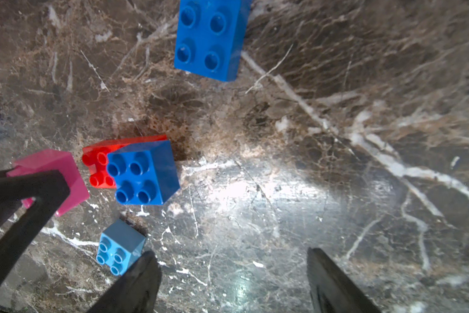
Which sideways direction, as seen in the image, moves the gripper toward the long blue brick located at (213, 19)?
left
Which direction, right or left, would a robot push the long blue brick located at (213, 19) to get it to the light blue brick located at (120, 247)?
left
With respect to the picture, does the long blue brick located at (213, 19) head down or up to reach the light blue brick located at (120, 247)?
down
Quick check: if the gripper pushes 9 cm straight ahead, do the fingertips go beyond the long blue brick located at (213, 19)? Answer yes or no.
yes
